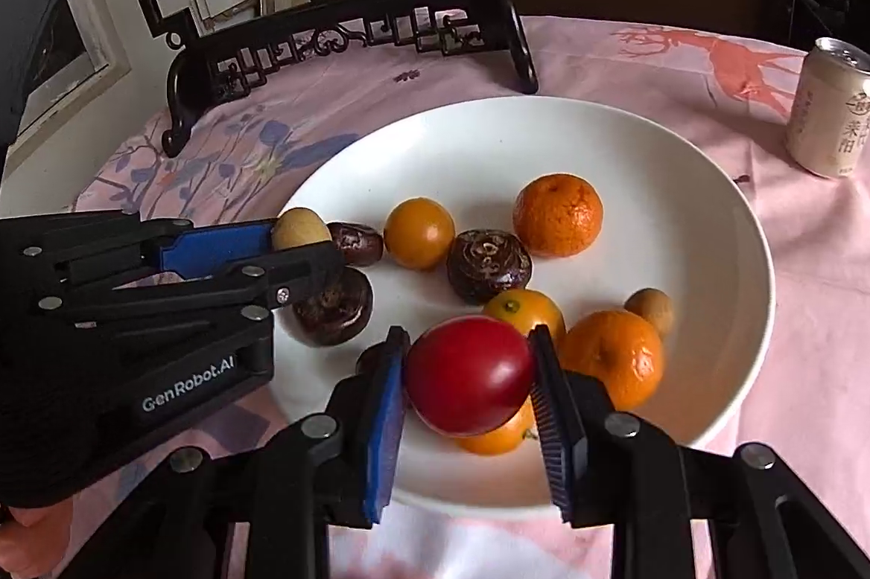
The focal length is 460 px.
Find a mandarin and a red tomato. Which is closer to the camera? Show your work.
Mandarin: pixel (559, 210), depth: about 21.6 cm
Red tomato: pixel (468, 374), depth: about 10.0 cm
Comparison: 10.0 < 21.6
Closer: red tomato
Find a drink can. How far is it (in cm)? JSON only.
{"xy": [836, 106], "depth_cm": 22.4}
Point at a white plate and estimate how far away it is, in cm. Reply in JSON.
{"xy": [683, 233], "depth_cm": 22.9}
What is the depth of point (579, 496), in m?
0.07
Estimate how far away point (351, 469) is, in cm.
7.1
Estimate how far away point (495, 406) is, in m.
0.10
